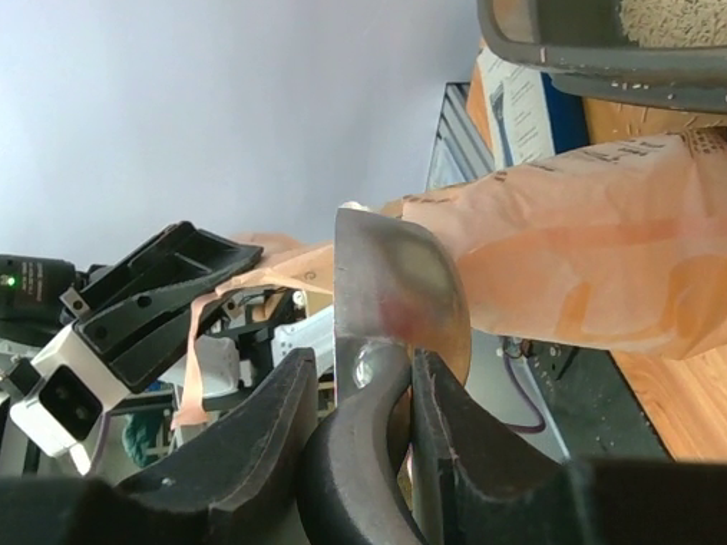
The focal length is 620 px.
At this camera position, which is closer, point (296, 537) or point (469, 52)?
point (296, 537)

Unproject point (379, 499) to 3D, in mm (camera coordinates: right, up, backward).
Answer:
(2, -34, -91)

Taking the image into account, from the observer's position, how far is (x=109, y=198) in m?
0.818

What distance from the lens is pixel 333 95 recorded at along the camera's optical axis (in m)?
0.776

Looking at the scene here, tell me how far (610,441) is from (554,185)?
0.326m

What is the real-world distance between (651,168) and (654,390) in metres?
0.236

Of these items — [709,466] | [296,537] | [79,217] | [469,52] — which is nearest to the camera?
[709,466]

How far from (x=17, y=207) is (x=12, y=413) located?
53.2 cm

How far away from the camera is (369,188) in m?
0.896

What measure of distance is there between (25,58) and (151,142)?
0.162 m

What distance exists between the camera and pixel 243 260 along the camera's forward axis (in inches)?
14.35

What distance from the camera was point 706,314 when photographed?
0.277 meters

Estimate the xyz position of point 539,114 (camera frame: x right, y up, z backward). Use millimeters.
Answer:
(146, 131, -509)

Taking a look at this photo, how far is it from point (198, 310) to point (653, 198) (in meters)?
0.251

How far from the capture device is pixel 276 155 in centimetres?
82.2

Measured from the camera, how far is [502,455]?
0.260 feet

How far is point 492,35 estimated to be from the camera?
402mm

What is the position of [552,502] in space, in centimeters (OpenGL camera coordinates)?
(1.2, -1.5, -4.0)

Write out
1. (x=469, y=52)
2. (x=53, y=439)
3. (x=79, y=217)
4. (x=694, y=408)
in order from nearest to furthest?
(x=53, y=439) < (x=694, y=408) < (x=469, y=52) < (x=79, y=217)

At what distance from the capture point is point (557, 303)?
0.256m

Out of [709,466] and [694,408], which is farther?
[694,408]

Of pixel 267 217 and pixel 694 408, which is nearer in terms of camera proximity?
pixel 694 408
